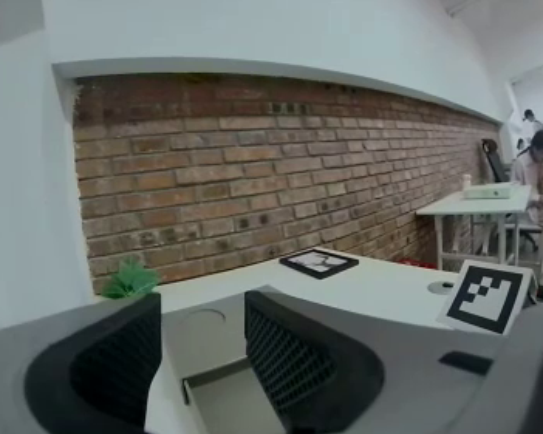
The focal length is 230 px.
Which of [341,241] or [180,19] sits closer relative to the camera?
[180,19]

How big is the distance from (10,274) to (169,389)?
0.332m

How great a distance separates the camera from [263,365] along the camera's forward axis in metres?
0.091

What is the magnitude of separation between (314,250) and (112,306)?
0.835 m

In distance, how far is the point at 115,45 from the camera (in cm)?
41.1

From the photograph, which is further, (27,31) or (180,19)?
(180,19)

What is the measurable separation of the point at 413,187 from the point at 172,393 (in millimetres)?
1542

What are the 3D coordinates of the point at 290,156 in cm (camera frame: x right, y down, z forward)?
(7.6, -22.9, 89.3)

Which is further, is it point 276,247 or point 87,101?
point 276,247

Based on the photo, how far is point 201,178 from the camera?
71.2 centimetres

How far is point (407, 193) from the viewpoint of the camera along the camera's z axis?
52.86 inches

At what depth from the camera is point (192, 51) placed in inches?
20.78

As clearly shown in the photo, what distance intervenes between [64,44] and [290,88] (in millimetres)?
827

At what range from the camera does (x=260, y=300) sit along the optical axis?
0.317ft

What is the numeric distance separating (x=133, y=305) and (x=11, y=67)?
620mm

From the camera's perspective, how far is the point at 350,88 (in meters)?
1.098

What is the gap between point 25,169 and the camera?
286 mm

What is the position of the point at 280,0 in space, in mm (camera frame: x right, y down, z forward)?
(92, -804, 681)

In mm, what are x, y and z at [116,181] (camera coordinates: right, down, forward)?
(-445, -96, 570)

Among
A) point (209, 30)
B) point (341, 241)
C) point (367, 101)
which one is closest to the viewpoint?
point (209, 30)

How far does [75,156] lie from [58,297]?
1.335 feet

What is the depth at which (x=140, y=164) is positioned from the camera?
0.605m

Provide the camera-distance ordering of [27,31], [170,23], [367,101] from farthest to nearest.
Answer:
[367,101] > [170,23] > [27,31]
